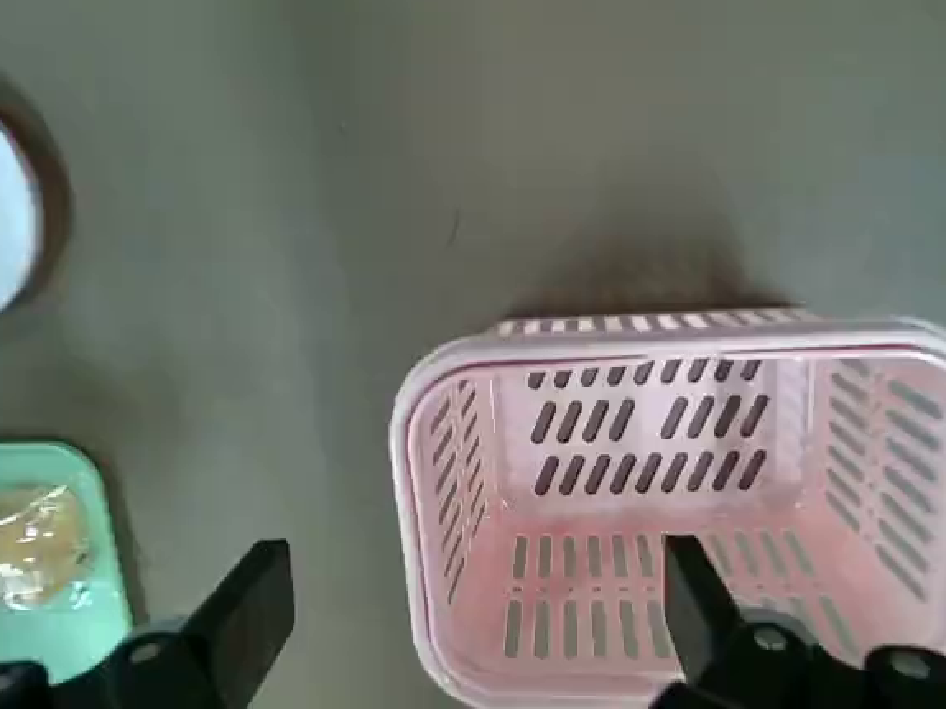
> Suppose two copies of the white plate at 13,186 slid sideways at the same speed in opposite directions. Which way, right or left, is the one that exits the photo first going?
Left
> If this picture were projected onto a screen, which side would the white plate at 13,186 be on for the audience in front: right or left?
Left
